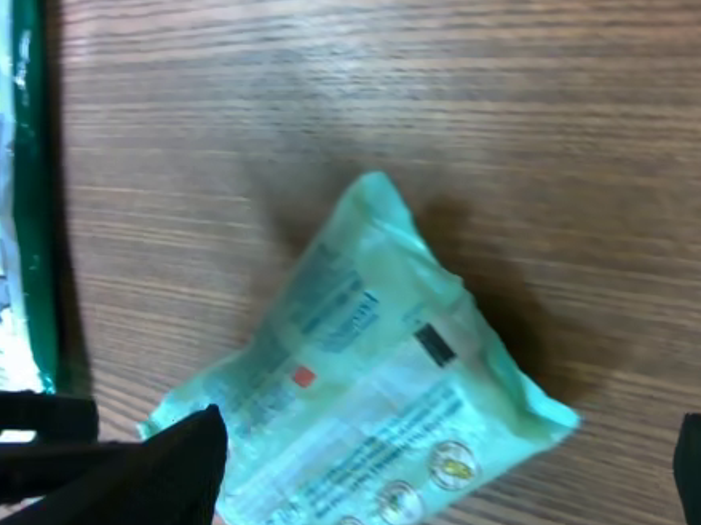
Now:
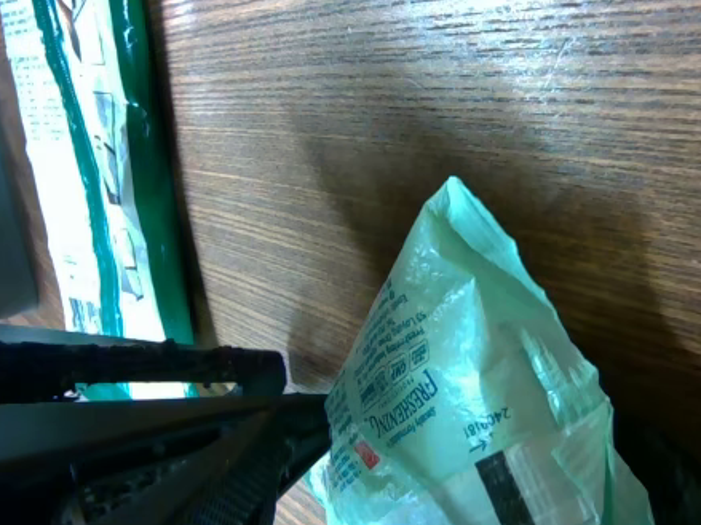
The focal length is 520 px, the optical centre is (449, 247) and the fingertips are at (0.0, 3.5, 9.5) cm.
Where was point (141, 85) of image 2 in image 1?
[31, 109]
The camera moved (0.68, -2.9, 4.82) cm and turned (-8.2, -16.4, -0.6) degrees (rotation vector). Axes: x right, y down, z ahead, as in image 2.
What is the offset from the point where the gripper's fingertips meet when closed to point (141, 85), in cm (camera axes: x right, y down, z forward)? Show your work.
Same point in image 1: (31, 109)
Lens distortion: small
Corrected for the turn = (31, 109) rotated by (8.2, 16.4, 0.6) degrees = (224, 52)
Shift in x = 224 - 141 = 83 px
Pixels from centre = 224 - 449 = -225 px
Depth = (focal length * move right - pixels from centre * move ahead) / shift = (520 * 0.68 - (-225) * 4.82) / 83 = (353.6 - (-1084.5)) / 83 = 1438.1 / 83 = 17.3 cm
Right of the camera = (x - centre x) * depth / focal length = (141 - 449) * 17.3 / 520 = -10.2 cm
Down from the camera = (y - centre y) * depth / focal length = (85 - 247) * 17.3 / 520 = -5.4 cm
From the fingertips = (right, down, depth) - fingertips = (-10.2, -5.4, 17.3) - (0.0, 3.5, 9.5) = (-10.2, -8.9, 7.8) cm
Would closing now pinch that exact spot? no
